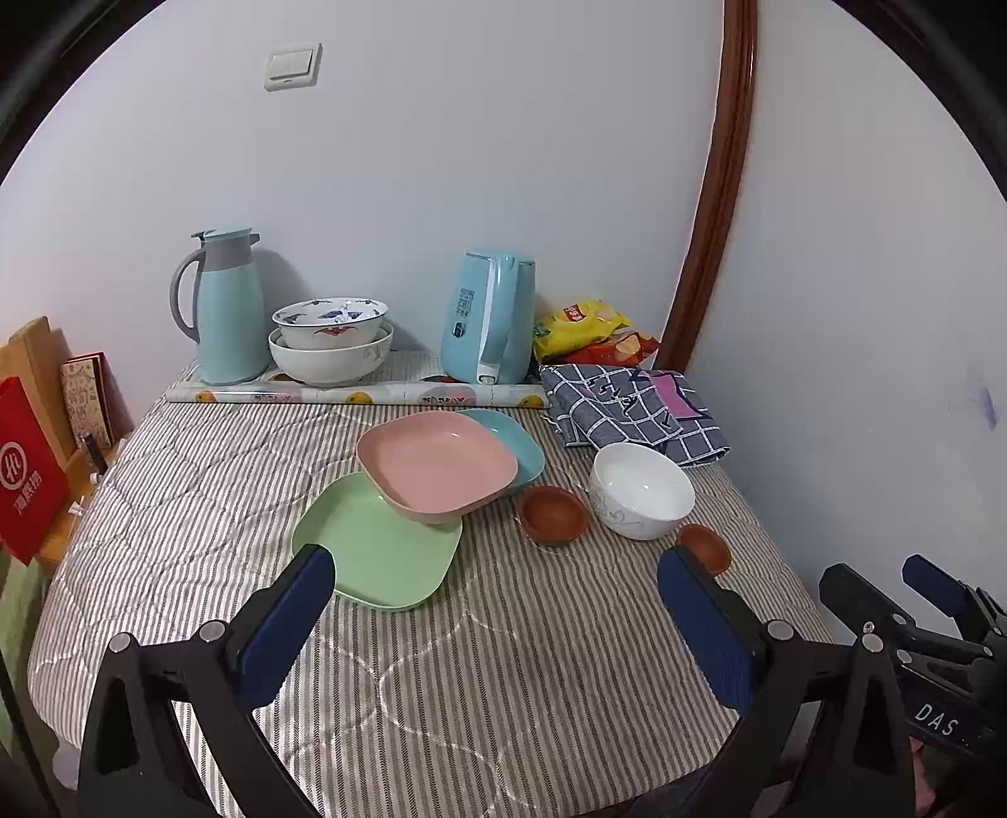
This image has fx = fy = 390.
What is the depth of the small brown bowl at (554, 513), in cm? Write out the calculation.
Actual size ≈ 7.3 cm
Opposite edges: (518, 516), (590, 516)
Apparent size = 590 - 518 = 72 px
Distance = focal length × actual size / apparent size = 390 × 7.3 / 72 = 39.5 cm
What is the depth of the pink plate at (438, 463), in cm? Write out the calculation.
Actual size ≈ 13.7 cm
Opposite edges: (376, 486), (500, 439)
Apparent size = √((500 - 376)² + (486 - 439)²) = 133 px
Distance = focal length × actual size / apparent size = 390 × 13.7 / 133 = 40.2 cm
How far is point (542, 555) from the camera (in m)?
0.367
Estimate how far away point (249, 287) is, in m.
0.463
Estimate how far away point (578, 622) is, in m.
0.308
